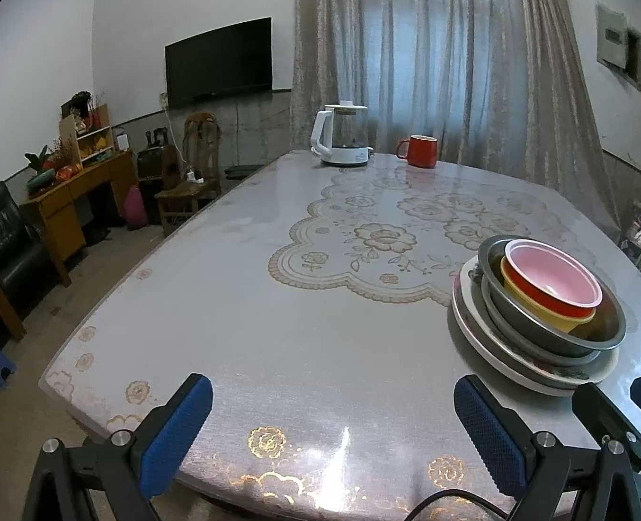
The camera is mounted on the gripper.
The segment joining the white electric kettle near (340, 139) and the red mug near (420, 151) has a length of 235 mm.
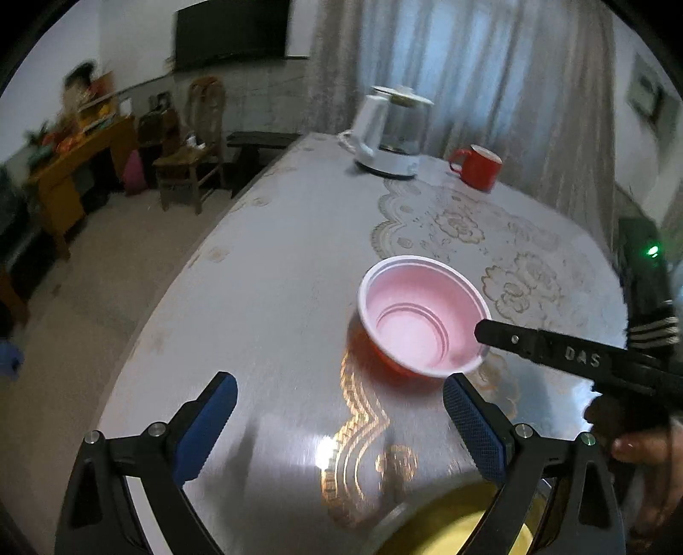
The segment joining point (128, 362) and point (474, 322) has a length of 315 mm.
